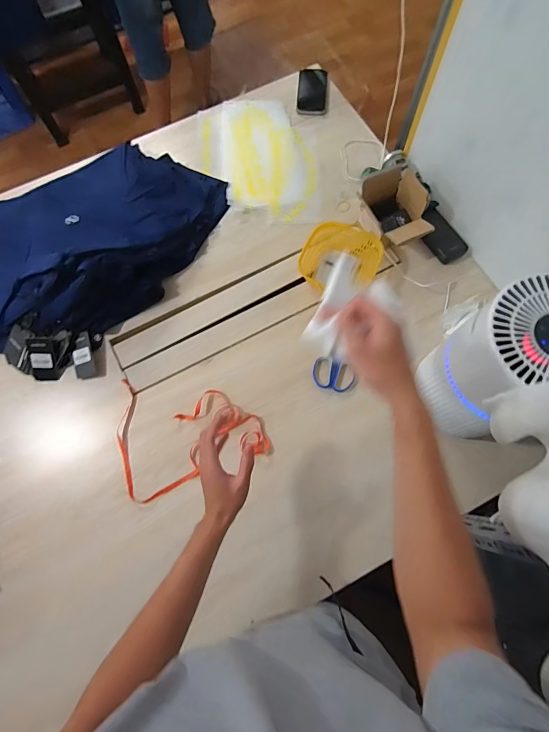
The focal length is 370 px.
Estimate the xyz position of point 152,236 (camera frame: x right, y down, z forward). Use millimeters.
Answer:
(-271, -288, 831)

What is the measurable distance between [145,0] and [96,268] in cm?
135.4

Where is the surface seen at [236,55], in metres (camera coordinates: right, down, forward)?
(-0.233, -1.884, 2.293)

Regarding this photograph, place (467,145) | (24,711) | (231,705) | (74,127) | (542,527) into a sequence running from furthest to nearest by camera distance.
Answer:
(74,127)
(467,145)
(24,711)
(542,527)
(231,705)

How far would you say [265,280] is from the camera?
88.4 cm

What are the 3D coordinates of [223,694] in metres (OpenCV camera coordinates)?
(-0.045, 0.290, 0.322)

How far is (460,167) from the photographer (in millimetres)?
808

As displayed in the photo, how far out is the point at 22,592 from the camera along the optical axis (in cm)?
68.6

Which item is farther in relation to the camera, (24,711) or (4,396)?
(4,396)

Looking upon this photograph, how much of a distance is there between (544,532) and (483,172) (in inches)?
27.14

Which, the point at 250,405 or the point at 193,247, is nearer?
the point at 250,405

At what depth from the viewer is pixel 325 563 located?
69.1cm

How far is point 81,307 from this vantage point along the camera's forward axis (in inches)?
30.61

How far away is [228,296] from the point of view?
87.9 centimetres

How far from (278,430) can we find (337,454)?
0.425ft

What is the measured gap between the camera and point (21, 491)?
75.4 centimetres

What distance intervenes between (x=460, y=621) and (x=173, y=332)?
72.4 cm

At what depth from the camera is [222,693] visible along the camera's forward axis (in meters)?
0.324

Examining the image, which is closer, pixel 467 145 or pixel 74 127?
pixel 467 145

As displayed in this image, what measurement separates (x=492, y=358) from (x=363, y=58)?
2274 mm

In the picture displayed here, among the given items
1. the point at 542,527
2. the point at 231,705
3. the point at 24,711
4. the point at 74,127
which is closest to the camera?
the point at 231,705

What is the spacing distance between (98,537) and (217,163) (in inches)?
36.64

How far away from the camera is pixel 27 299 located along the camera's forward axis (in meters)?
0.758
